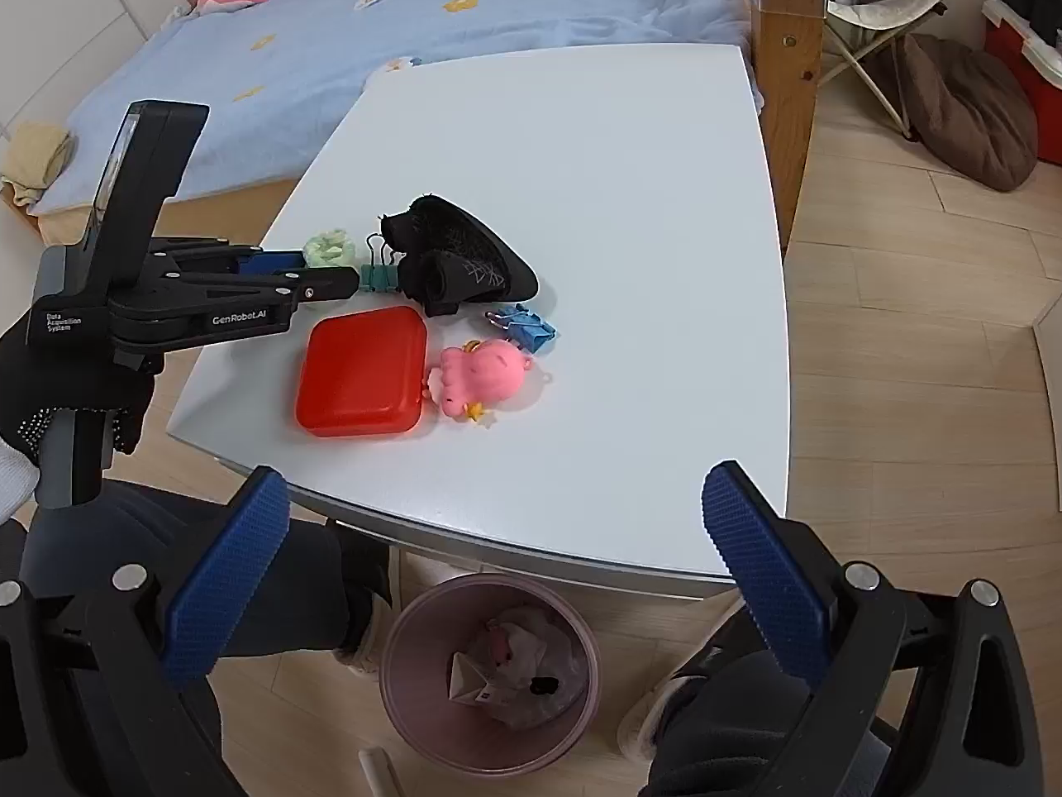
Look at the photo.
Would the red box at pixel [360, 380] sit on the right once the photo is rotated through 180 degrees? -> Yes.
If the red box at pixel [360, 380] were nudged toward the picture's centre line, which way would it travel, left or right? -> Right.
